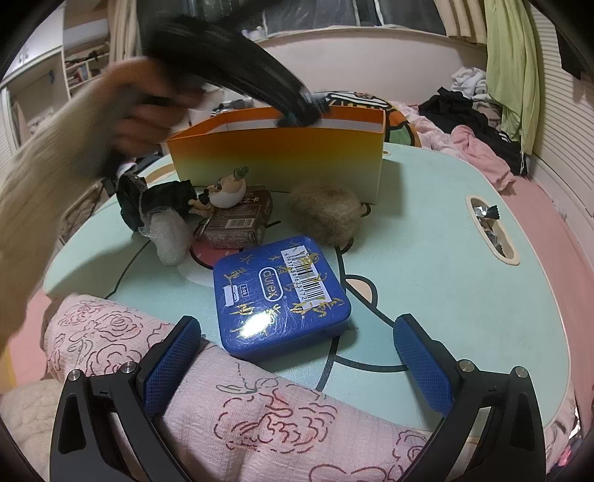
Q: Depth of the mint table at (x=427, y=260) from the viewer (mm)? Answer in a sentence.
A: The range from the camera to the mint table at (x=427, y=260) is 144 mm.
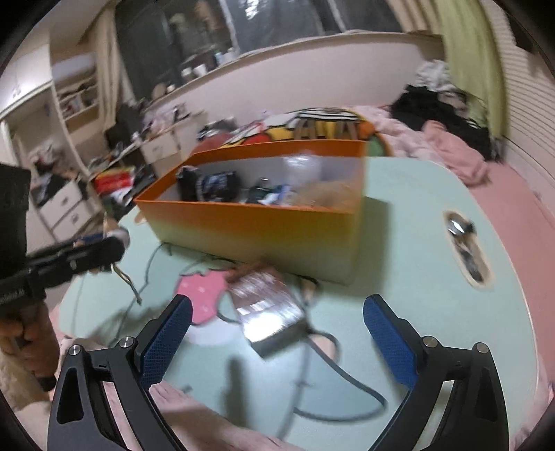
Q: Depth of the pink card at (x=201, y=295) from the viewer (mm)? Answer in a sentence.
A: The range from the camera to the pink card at (x=201, y=295) is 173 mm.
